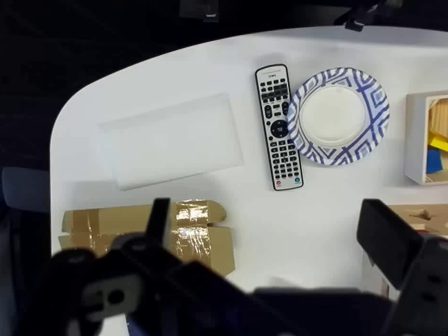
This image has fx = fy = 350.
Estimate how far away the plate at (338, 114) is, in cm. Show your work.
True span ~ 14.9 cm
Edges: (287, 116), (389, 116)
Span in pixels = 389 - 287 = 102 px
Depth = focal length * true span / span in pixels = 350 * 14.9 / 102 = 51.1 cm
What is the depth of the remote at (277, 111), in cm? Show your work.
True span ~ 20.4 cm
Edges: (270, 65), (289, 189)
Span in pixels = sqrt((289 - 270)**2 + (189 - 65)**2) = 125 px
Depth = focal length * true span / span in pixels = 350 * 20.4 / 125 = 57.1 cm
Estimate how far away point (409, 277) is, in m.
0.09
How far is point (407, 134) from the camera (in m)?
0.56
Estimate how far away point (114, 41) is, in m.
1.31
